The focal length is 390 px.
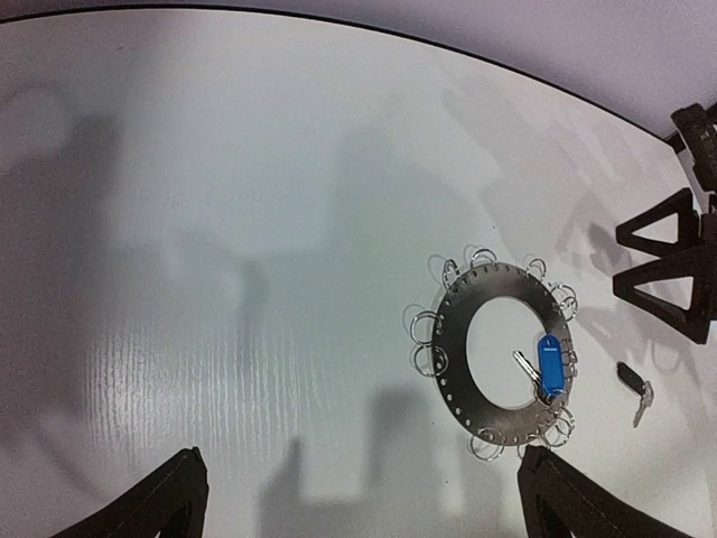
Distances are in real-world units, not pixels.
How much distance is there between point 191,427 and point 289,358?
7.1 centimetres

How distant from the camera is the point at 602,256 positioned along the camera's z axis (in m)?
0.34

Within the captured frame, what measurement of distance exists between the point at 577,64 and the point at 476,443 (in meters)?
0.53

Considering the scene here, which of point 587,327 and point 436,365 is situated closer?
point 436,365

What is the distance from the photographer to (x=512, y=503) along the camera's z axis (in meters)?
0.22

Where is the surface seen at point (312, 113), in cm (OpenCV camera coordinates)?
(-3.2, -12.6, 29.2)

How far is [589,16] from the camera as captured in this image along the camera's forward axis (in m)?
0.36

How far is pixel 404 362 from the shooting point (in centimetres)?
23.9

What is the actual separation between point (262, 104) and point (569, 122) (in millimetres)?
382

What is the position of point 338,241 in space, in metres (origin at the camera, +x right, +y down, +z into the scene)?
(-0.008, -0.019, 0.257)

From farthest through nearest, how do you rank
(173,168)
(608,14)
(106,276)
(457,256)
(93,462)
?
(608,14) → (457,256) → (173,168) → (106,276) → (93,462)

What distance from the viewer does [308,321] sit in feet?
0.76

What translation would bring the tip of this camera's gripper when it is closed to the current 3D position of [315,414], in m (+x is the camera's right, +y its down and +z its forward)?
(-0.023, 0.029, 0.119)

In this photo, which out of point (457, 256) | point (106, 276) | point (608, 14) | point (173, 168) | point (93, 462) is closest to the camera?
point (93, 462)

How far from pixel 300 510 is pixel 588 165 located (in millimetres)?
462

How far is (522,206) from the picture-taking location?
12.79 inches

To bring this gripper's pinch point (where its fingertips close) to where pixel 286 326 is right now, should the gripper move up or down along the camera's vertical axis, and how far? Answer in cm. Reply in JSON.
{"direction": "up", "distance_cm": 2.1}

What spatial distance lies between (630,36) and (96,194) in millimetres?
654

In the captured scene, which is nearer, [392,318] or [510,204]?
[392,318]

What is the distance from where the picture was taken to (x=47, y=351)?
0.17 meters

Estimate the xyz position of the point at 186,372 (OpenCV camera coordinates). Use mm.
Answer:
(-93, 58, 199)

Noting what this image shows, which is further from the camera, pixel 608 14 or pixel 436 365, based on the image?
pixel 608 14

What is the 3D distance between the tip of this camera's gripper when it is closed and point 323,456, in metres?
0.12

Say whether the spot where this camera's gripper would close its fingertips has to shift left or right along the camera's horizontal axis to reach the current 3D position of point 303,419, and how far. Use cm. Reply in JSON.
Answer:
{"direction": "left", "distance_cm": 3.0}

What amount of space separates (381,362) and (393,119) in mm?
206

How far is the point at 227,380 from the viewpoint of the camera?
0.671ft

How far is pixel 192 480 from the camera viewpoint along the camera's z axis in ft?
0.28
